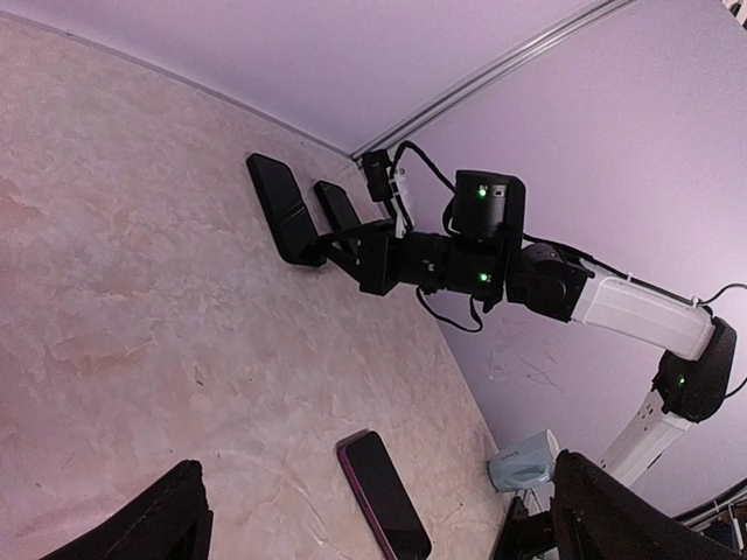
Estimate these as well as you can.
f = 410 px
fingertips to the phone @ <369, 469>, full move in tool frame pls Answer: left 0.5 centimeters, down 22.9 centimeters, forward 18.3 centimeters
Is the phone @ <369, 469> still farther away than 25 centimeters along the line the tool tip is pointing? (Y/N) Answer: N
